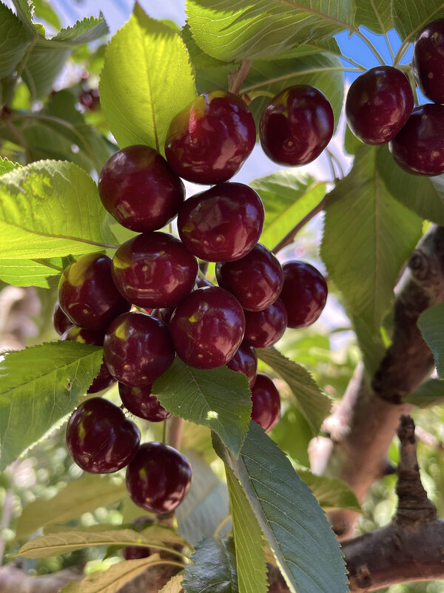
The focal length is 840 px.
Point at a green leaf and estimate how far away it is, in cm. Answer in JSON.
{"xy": [368, 248], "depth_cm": 33.4}
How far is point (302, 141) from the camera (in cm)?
25.2
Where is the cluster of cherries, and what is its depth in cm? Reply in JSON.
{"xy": [172, 287], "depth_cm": 23.5}
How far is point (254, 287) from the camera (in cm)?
24.8
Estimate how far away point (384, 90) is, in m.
0.253
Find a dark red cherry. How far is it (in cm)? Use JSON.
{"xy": [210, 138], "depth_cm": 22.5}
